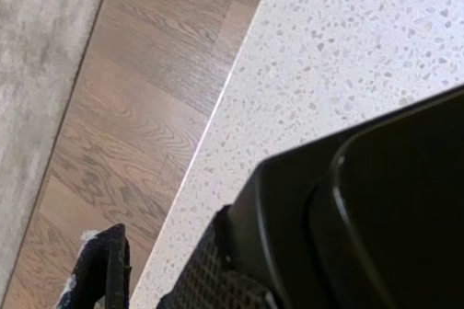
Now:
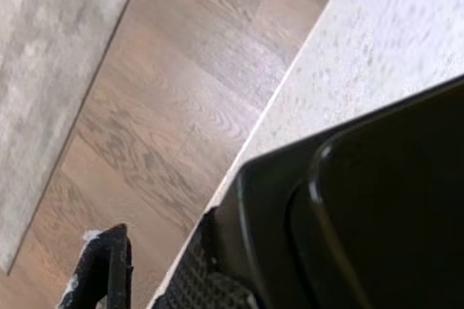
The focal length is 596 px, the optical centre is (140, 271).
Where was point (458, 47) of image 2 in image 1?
[424, 17]
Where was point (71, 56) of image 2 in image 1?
[39, 97]
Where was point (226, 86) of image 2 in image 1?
[197, 110]
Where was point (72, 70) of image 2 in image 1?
[41, 110]
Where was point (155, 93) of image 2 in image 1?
[125, 125]
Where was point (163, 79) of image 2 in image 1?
[132, 110]
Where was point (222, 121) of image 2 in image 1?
[196, 146]
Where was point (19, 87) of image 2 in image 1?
out of view
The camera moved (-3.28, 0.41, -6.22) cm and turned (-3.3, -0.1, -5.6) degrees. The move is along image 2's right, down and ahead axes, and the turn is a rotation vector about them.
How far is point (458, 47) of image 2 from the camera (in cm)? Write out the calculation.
In image 1: (424, 17)
Lens distortion: small
Corrected for the turn = (424, 17) rotated by (3.3, 0.1, 5.6) degrees = (458, 5)
Parallax in y = 5 - 47 = -42 px
Pixels from centre = 5 - 271 = -266 px
Depth = (focal length · move down - pixels from centre · move ahead) / parallax = (596 · 0.41 - (-266) · (-6.22)) / (-42) = (244.36 - 1654.52) / (-42) = -1410.16 / (-42) = 33.6 cm
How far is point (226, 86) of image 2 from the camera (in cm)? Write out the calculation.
In image 1: (197, 110)
Lens distortion: small
Corrected for the turn = (197, 110) rotated by (3.3, 0.1, 5.6) degrees = (216, 79)
Parallax in x = 216 - 226 = -10 px
Pixels from centre = 216 - 140 = 76 px
Depth = (focal length · move right - pixels from centre · move ahead) / parallax = (596 · (-3.28) - 76 · (-6.22)) / (-10) = (-1954.88 - (-472.72)) / (-10) = -1482.16 / (-10) = 148.2 cm
